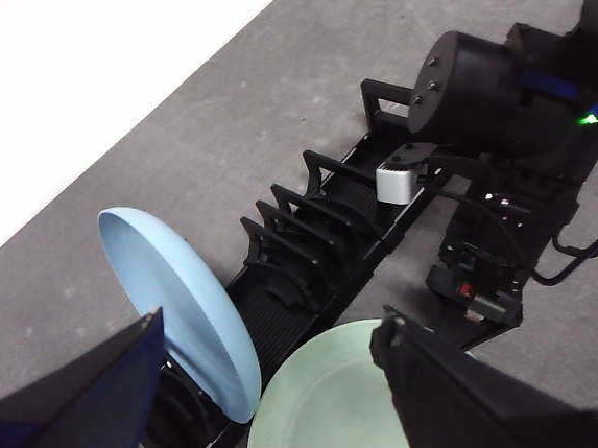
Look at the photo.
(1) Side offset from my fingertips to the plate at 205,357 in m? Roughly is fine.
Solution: 0.06 metres to the left
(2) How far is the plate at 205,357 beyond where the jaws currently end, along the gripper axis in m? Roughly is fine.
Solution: about 0.26 metres
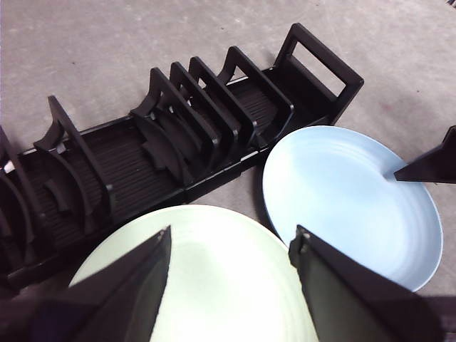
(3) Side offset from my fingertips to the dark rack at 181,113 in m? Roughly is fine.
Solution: 0.05 metres to the left
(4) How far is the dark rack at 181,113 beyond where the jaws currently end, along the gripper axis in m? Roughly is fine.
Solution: about 0.19 metres
